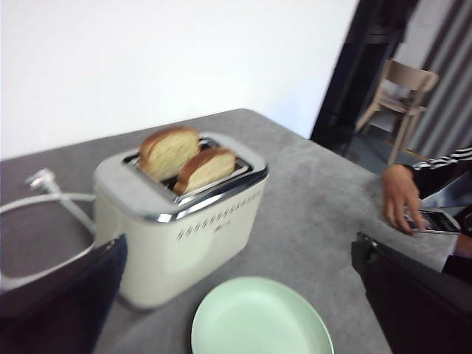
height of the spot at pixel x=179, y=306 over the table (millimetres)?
0 millimeters
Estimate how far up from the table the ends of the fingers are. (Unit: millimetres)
353 millimeters
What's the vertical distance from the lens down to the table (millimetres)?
445 millimeters
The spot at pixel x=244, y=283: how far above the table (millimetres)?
24 millimeters
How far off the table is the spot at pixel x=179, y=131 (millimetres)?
225 millimeters
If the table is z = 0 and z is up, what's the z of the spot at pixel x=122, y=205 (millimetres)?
176 millimeters
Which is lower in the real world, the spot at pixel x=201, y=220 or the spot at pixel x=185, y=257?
the spot at pixel x=185, y=257
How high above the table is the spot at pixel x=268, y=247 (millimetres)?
0 millimeters
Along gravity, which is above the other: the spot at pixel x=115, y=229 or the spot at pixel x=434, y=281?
the spot at pixel x=434, y=281
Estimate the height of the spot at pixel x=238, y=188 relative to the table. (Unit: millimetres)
179 millimeters
